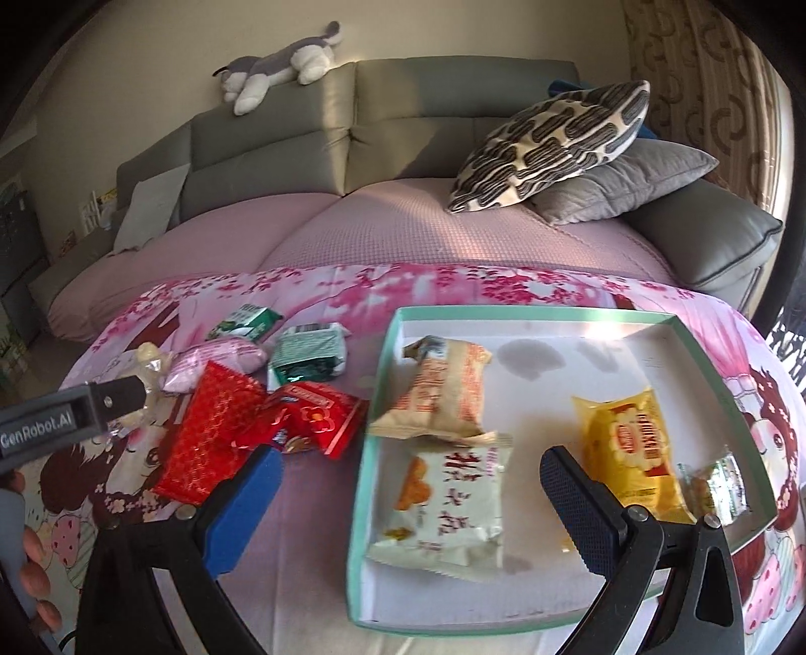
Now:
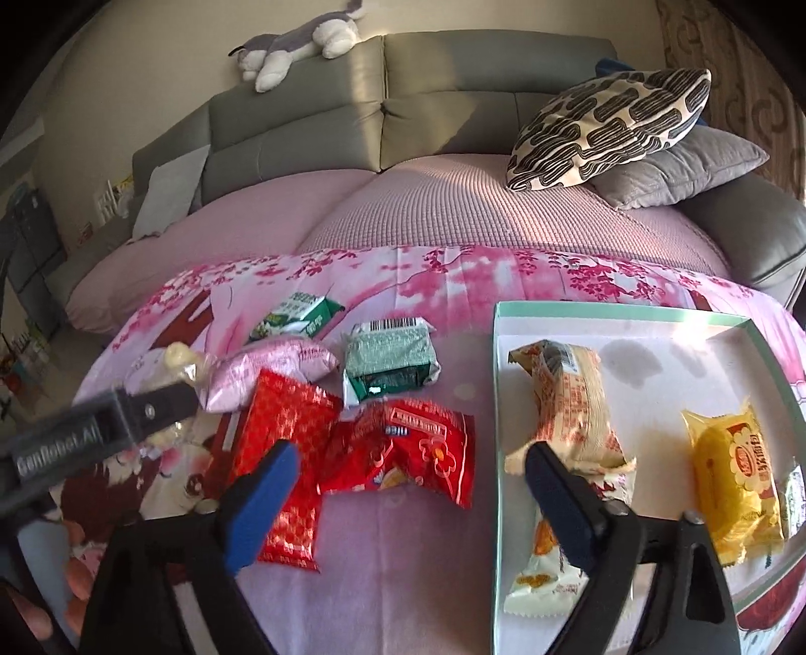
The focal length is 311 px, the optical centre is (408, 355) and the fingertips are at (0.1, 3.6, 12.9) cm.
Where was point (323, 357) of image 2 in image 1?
[256, 353]
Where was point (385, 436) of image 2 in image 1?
[281, 403]
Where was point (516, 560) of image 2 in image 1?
[386, 516]
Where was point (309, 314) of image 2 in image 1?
[252, 321]
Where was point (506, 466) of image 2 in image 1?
[371, 431]
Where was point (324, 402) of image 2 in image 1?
[255, 389]
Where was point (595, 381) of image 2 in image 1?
[462, 365]
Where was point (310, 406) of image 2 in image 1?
[243, 390]
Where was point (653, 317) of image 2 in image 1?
[555, 316]
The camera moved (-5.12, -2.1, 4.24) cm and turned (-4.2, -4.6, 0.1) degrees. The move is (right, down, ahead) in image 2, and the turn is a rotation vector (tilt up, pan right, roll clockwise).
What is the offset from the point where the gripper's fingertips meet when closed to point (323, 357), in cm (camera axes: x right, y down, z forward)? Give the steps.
In image 1: (256, 353)
Lens distortion: too large to triangulate
Depth by eye ≈ 20.8 cm
Right of the camera = (x - centre x) * depth / focal length = (323 - 408) * 20.8 / 311 = -5.7 cm
Down from the camera = (y - centre y) * depth / focal length = (357 - 355) * 20.8 / 311 = 0.1 cm
From the fingertips = (right, down, depth) - fingertips = (-5.7, 0.1, 20.8) - (0.1, 3.6, 12.9) = (-5.8, -3.5, 7.9) cm
Between the fingers? no
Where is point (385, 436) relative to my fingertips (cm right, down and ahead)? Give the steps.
In image 1: (281, 403)
Lens distortion: too large to triangulate
Depth by eye ≈ 13.8 cm
Right of the camera = (x - centre x) * depth / focal length = (385 - 408) * 13.8 / 311 = -1.0 cm
Down from the camera = (y - centre y) * depth / focal length = (436 - 355) * 13.8 / 311 = 3.6 cm
From the fingertips = (right, down, depth) - fingertips = (-1.0, 3.6, 13.8) - (0.1, 3.6, 12.9) = (-1.1, 0.0, 0.9) cm
Between the fingers? maybe
